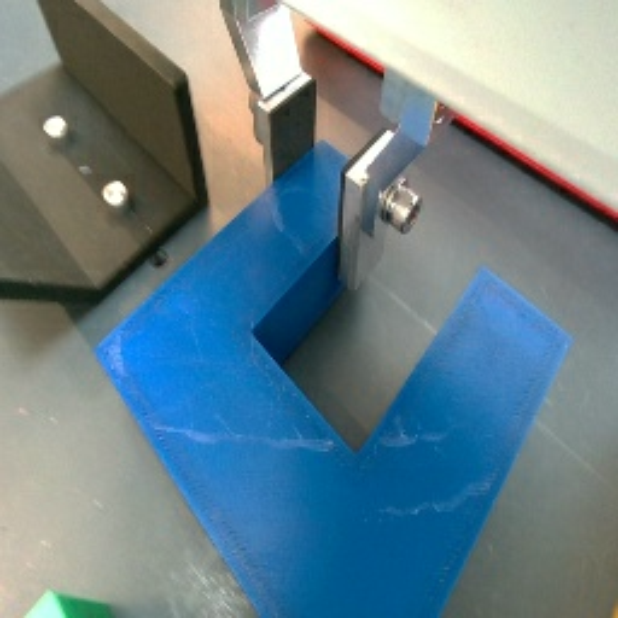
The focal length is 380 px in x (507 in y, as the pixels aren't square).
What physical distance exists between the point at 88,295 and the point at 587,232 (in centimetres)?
21.9

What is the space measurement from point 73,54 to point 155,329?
0.14m

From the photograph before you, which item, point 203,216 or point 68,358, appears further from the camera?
point 203,216

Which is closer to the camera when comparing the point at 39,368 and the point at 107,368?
the point at 107,368

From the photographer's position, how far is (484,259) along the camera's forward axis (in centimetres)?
16.6

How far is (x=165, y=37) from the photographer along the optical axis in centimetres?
23.5

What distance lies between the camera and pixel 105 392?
0.446ft

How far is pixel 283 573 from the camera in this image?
85mm

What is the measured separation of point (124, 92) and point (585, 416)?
0.690 ft

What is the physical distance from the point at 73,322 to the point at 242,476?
0.10m

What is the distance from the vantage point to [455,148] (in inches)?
7.75

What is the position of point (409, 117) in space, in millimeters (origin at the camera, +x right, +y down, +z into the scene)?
(31, -41, 108)

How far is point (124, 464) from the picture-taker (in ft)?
0.41

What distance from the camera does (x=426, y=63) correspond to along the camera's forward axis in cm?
6.7

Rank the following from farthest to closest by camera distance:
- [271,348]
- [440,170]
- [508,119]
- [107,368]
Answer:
[440,170]
[271,348]
[107,368]
[508,119]

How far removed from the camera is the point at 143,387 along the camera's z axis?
0.345 feet

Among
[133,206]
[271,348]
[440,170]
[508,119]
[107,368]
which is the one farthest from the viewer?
[440,170]

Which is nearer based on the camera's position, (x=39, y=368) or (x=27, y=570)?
(x=27, y=570)

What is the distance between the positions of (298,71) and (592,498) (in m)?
0.15

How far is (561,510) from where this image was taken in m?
0.12

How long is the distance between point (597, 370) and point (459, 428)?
0.09m

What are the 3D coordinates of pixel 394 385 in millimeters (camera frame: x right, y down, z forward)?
(34, 21, 140)

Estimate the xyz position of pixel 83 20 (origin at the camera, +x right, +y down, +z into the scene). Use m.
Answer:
(-0.093, -0.092, 0.159)
